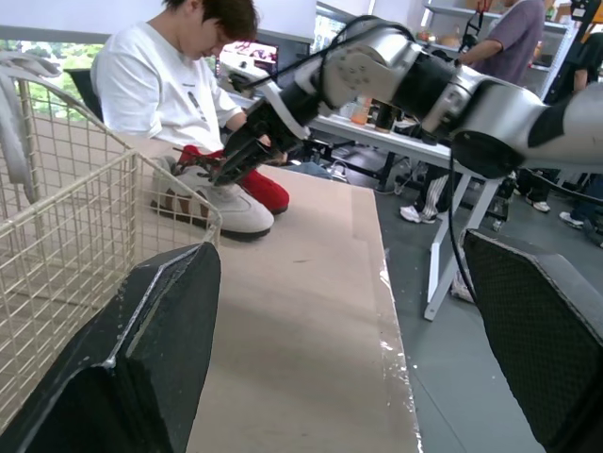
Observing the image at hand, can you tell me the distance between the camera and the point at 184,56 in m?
0.936

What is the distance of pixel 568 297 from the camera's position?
64 mm

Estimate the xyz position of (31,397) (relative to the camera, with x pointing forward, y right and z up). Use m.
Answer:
(0.055, -0.041, -0.025)

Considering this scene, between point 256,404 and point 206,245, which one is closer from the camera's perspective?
point 206,245

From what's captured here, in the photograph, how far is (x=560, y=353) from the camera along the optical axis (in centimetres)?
6.5

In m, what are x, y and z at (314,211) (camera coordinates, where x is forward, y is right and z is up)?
(0.571, 0.014, 0.024)

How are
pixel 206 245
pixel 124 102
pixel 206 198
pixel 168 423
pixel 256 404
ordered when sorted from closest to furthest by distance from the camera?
pixel 168 423, pixel 206 245, pixel 256 404, pixel 206 198, pixel 124 102

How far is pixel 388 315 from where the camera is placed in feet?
1.271

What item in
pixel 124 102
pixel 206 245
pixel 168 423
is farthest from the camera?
pixel 124 102

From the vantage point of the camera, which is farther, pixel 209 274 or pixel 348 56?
pixel 348 56

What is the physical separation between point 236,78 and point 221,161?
90 mm

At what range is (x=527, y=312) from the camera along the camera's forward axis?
7.3cm

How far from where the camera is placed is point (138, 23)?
882 mm

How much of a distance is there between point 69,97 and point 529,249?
0.261m

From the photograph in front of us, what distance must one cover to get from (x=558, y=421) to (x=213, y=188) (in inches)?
16.02

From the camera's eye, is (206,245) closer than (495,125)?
Yes

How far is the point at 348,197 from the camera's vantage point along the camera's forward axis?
0.652 metres

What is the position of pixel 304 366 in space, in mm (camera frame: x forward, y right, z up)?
(305, 0, -113)

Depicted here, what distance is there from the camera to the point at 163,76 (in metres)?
0.893

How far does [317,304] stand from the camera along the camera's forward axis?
37.9 centimetres

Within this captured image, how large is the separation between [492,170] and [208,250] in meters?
0.326

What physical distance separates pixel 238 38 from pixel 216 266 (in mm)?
973

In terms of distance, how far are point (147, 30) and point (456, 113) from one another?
2.738ft
